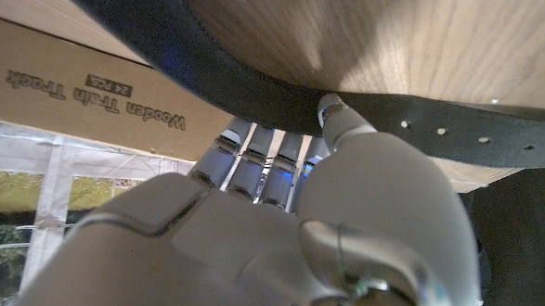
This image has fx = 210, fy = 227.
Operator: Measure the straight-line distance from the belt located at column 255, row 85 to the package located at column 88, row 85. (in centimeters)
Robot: 13.5
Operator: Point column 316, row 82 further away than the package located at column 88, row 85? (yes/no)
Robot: No
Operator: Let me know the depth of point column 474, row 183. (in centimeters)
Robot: 37.1
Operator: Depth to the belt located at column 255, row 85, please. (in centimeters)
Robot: 13.7
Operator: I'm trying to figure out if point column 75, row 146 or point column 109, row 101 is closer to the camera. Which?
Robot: point column 109, row 101
